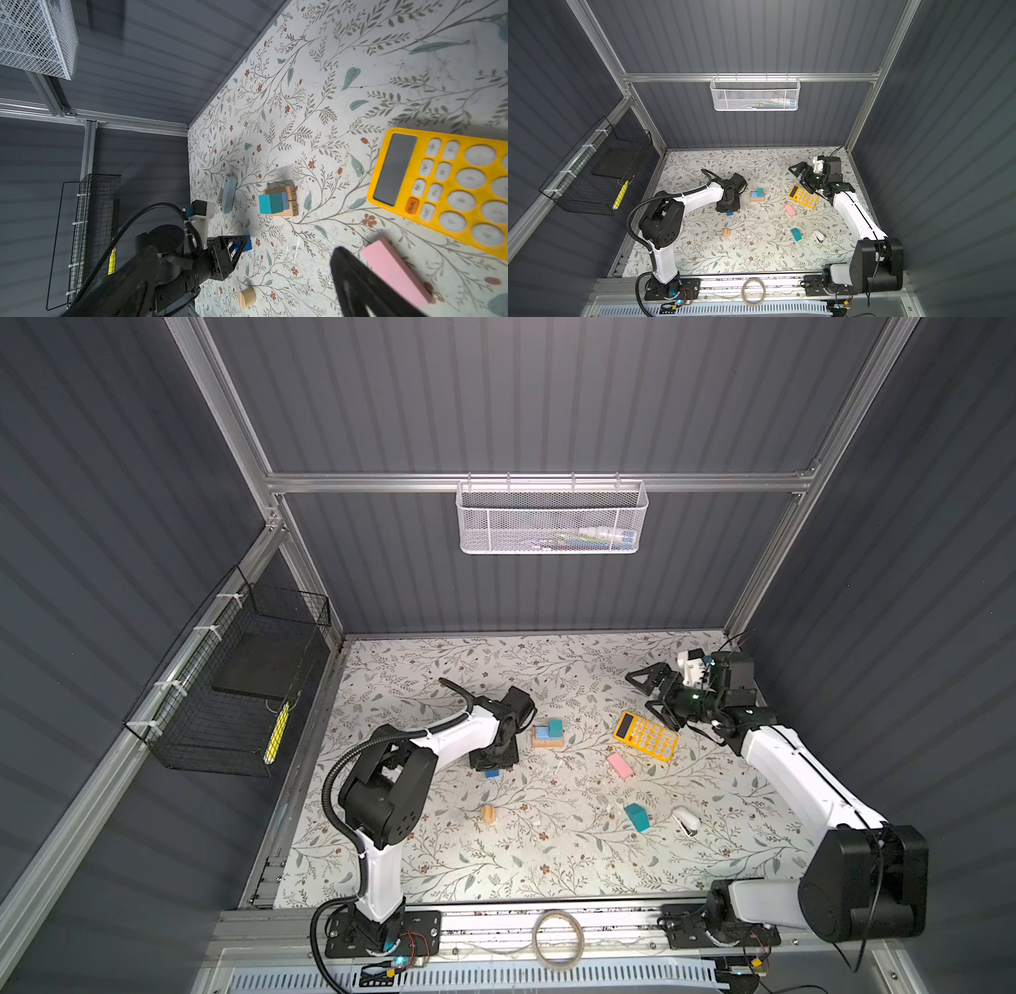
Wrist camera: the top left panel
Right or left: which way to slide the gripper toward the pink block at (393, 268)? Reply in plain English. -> For alignment with the pink block at (393, 268), the direction of travel is right.
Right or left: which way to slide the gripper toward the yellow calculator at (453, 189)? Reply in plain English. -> For alignment with the yellow calculator at (453, 189), the direction of travel is right.
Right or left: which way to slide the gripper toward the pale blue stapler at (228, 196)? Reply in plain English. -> For alignment with the pale blue stapler at (228, 196), the direction of travel is left.
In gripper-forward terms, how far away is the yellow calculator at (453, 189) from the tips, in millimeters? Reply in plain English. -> The forward offset of the yellow calculator at (453, 189) from the gripper's fingertips along the gripper's pointing direction is 67 mm.
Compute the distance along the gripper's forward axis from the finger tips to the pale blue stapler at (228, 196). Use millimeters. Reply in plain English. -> Projected onto the approach axis, the distance from the fingertips to the pale blue stapler at (228, 196) comes to 320 mm.
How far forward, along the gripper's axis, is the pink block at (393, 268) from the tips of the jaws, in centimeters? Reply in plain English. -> Measured along the approach axis, the fingertips are short of the pink block at (393, 268) by 5.7 cm.
